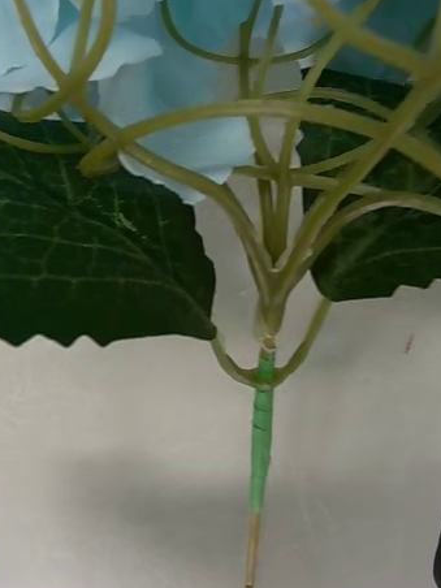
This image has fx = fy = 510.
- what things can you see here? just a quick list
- pale blue petals, green leaves, stems, light surface
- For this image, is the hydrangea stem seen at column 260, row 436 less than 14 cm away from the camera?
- yes
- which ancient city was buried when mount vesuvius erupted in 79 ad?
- pompeii
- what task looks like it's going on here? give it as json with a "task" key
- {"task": "unclear, maybe handling or inspecting an artificial flower"}
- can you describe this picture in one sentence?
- a close-up of what looks like an artificial plant with pale blue petals, dark green jagged leaves and curving olive stems that join into one stalk, against a plain light background.
